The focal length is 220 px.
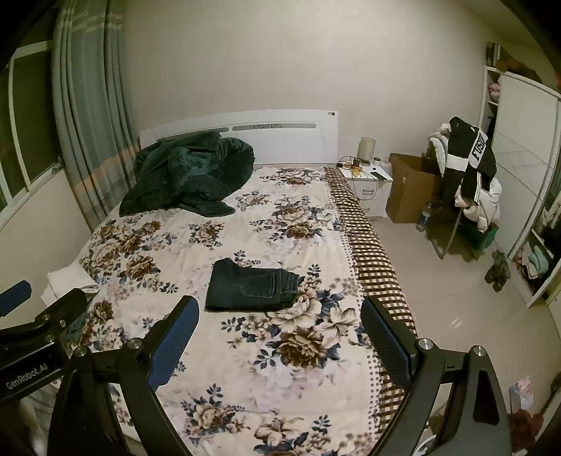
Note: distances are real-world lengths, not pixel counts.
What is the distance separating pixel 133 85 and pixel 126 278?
162.3 centimetres

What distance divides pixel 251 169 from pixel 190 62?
3.419ft

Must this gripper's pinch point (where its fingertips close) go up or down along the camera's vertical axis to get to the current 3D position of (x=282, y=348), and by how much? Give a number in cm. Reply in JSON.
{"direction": "down", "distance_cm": 28.2}

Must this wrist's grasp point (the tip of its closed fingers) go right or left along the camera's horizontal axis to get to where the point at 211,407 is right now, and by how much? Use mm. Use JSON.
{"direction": "left", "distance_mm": 186}

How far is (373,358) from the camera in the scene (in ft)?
1.728

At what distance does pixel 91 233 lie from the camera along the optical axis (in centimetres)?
118.6

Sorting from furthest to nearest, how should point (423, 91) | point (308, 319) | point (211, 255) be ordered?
1. point (423, 91)
2. point (211, 255)
3. point (308, 319)

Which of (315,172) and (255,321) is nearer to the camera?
(255,321)

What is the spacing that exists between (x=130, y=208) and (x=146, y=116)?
0.902 m

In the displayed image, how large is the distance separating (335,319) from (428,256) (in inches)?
51.38

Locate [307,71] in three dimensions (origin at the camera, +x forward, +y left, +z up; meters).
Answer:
(1.239, -0.226, 1.241)

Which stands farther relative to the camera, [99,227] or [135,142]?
[135,142]

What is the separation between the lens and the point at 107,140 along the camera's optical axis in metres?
1.160

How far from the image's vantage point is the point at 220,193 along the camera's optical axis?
1.198 metres

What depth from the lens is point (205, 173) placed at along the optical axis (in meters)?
1.209

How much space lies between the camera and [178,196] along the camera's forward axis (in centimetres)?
113.5

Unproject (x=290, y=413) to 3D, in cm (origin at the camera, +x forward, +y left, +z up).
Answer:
(44.2, -3.5, -46.6)

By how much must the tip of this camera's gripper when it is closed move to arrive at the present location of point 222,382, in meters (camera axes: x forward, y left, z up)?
(0.372, 0.157, -0.369)

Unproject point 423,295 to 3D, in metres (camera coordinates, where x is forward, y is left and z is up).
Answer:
(1.174, -0.976, -0.374)

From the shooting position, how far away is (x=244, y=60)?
117.7cm

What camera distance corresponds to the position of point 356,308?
66.2 centimetres

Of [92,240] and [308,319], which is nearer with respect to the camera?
[308,319]

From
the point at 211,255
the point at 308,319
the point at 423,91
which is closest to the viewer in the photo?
the point at 308,319

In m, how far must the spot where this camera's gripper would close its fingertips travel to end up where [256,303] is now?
0.565

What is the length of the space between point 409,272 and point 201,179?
1.500 meters

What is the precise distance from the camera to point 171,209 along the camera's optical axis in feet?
3.830

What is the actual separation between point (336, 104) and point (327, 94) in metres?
0.101
